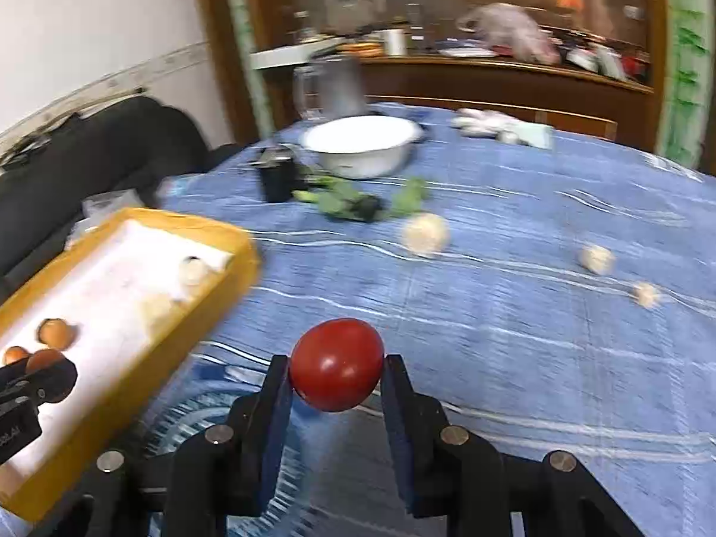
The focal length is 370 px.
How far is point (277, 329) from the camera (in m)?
0.29
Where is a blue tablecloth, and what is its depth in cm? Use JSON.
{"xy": [576, 358], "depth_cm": 21.9}
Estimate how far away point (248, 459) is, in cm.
7.2
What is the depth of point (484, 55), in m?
0.76
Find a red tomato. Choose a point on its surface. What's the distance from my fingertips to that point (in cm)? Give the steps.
Where the fingertips would meet: at (336, 376), depth ~ 12.9 cm
Red tomato: at (337, 363), depth ~ 10.7 cm
Forward = object depth - fingertip depth = 10.7 - 12.9 = -2.2 cm
Right of the fingertips ~ 0.0 cm
Down from the fingertips ~ -1.1 cm
Straight-line distance = sqrt(forward**2 + right**2 + down**2) = sqrt((-2.2)**2 + 0.0**2 + (-1.1)**2) = 2.5 cm
